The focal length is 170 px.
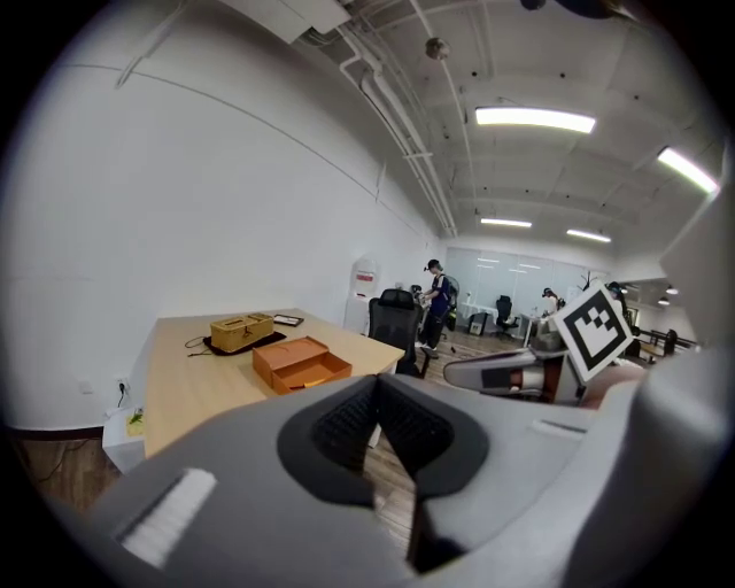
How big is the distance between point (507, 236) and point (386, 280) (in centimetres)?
407.0

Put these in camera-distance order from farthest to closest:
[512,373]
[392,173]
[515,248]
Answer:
[515,248] > [392,173] > [512,373]

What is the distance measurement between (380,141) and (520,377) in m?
2.761

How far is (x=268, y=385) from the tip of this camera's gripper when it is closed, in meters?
0.516

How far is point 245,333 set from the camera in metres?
0.615

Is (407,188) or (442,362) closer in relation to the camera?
(442,362)

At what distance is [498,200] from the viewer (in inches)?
129.55

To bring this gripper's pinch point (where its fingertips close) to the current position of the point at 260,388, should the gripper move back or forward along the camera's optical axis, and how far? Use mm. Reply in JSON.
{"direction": "forward", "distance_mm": 309}

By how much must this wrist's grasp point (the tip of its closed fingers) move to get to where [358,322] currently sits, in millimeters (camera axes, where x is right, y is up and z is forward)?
(-129, -270, 1769)

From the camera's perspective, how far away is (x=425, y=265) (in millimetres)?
4066

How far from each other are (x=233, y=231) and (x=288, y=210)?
44.5cm

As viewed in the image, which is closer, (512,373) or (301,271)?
(512,373)

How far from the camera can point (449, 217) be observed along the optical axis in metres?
3.444

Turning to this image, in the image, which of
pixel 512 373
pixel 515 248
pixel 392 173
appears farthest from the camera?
pixel 515 248

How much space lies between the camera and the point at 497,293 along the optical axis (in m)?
4.071

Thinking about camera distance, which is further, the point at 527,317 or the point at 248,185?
the point at 527,317

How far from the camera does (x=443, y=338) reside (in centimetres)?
357.4

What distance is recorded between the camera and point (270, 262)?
3.757 feet

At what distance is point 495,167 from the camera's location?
8.239 feet

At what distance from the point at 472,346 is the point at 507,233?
3.336 m

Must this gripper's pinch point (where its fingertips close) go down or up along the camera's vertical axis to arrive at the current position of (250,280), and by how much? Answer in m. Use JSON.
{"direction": "up", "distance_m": 0.136}

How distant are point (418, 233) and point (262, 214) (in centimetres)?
299.9

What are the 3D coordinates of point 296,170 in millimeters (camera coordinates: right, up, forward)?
(-576, 968, 1138)

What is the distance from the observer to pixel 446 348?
9.825 ft

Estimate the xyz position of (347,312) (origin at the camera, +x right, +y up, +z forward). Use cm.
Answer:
(-25.4, -22.7, 192.6)

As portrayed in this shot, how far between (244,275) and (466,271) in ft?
16.455

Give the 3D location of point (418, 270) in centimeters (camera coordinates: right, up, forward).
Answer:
(106.1, 49.0, 366.9)
